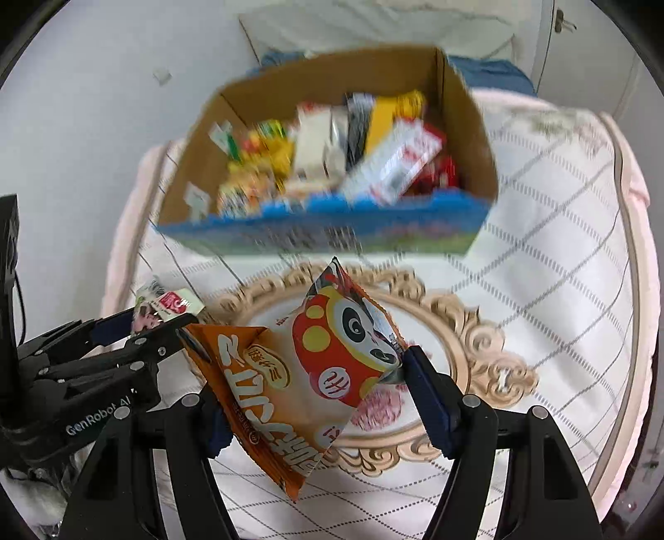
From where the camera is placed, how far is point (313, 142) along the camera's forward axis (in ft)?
0.914

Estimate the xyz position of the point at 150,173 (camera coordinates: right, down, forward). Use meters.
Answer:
(-0.382, -0.228, 0.410)

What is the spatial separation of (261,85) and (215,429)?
421 millimetres

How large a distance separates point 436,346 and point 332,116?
0.983ft

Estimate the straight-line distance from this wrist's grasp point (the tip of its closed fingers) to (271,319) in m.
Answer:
0.173

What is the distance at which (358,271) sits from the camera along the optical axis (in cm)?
28.6

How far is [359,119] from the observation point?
11.17 inches

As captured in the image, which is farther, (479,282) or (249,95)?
(249,95)

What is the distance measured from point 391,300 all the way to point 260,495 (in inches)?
11.13

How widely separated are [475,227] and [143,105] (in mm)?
1062

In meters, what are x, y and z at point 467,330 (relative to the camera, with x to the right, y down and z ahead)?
(0.137, 0.049, 0.230)

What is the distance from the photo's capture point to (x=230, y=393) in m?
0.081

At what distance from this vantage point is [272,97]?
322 mm

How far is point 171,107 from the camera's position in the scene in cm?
69.7

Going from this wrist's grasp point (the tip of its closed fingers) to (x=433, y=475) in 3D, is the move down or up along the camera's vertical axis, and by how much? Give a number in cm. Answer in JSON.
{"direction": "down", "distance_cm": 15.8}

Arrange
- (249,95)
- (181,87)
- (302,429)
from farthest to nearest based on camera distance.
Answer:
(181,87)
(249,95)
(302,429)

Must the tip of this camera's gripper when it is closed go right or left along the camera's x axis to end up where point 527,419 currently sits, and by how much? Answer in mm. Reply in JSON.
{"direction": "right", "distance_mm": 66}

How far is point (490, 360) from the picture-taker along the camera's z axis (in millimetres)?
211

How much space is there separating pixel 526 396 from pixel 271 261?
33.2 cm

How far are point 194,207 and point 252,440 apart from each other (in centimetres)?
32.8

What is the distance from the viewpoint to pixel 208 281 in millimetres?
325

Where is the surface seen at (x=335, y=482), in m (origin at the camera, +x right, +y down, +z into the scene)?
(0.004, 0.208, 0.209)

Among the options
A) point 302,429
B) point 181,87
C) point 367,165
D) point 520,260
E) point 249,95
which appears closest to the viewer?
point 302,429

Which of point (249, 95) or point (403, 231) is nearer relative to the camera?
point (403, 231)

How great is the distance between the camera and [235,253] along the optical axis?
324 mm

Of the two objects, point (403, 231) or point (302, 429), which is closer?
point (302, 429)

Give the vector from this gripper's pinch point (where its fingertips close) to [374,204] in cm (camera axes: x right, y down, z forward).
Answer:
(3.2, -9.4, 5.7)
